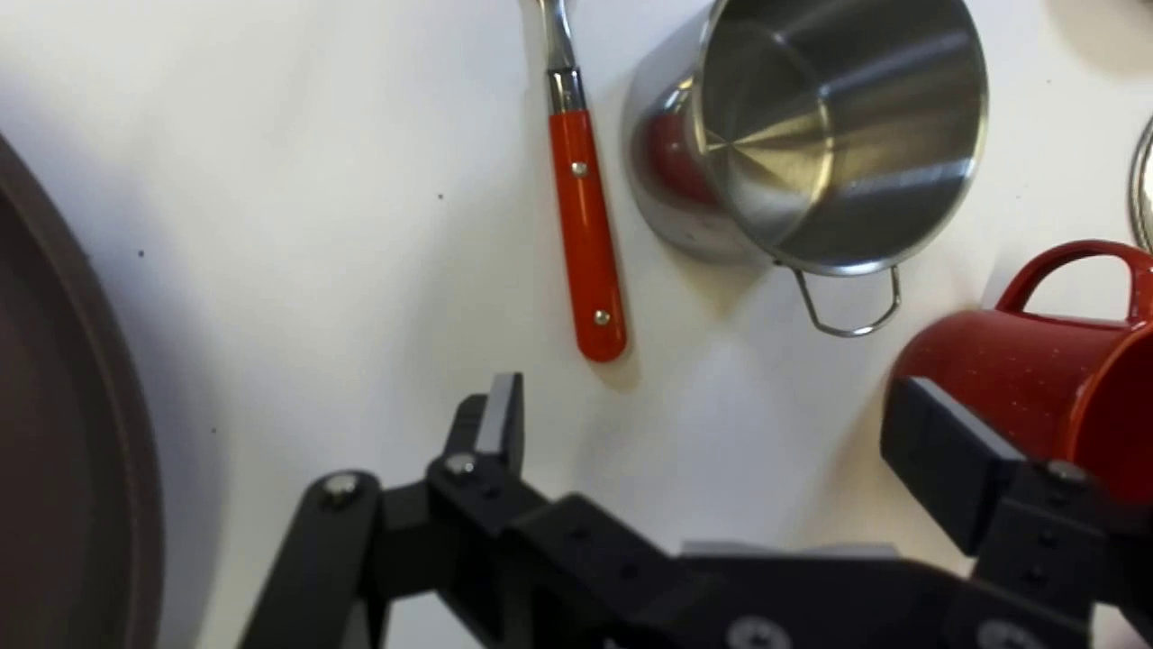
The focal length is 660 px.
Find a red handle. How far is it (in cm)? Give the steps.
Position in the image: (587, 235)
Endpoints: (565, 113), (606, 362)
Span in pixels = sqrt((606 - 565)**2 + (362 - 113)**2) = 252 px
True span ~ 8.6 cm
Depth = focal length * true span / span in pixels = 660 * 8.6 / 252 = 22.5 cm
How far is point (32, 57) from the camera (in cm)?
18.9
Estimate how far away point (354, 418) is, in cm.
22.1
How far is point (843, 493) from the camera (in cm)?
27.4
